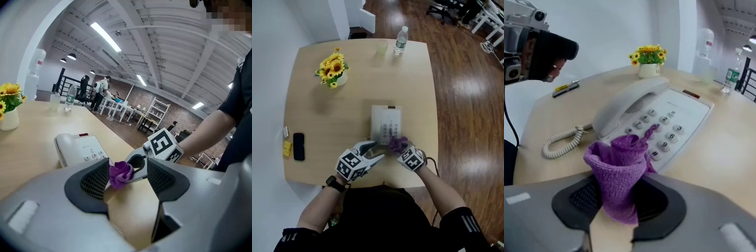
(1) From the camera, how far is the handset at column 626, row 102? Roughly is fine.
Solution: Estimated at 0.16 metres.
(2) Report the depth value at pixel column 573, row 161. Roughly is fine.
Solution: About 0.16 metres from the camera.
(3) Checking: how far is pixel column 573, row 158 from my camera right now? Roughly is fine.
Solution: I'd estimate 0.16 metres.
(4) Check whether the distance from the camera to pixel column 639, row 60 exceeds 0.2 metres. Write 1 for yes and 0 for no.
Solution: 1
(5) the camera and pixel column 646, row 61 more than 0.2 metres apart? Write 1 for yes and 0 for no.
Solution: 1
(6) the depth at pixel column 637, row 75? Roughly is fine.
Solution: Its depth is about 0.53 metres.
